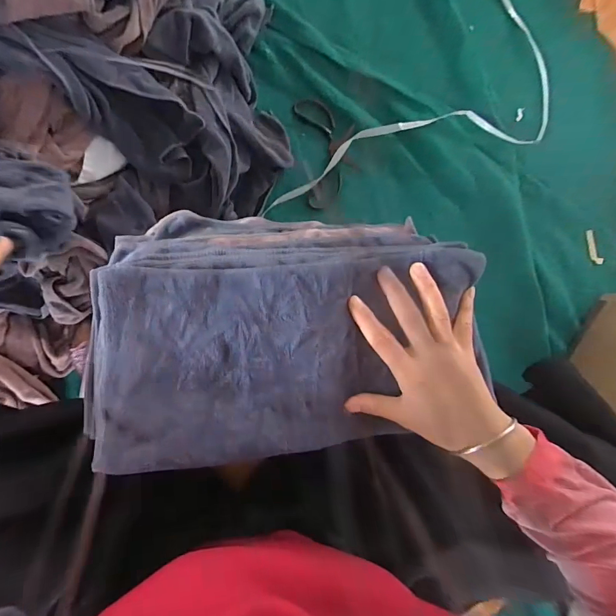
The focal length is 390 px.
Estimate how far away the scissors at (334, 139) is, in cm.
72.3
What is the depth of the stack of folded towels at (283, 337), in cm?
36.9
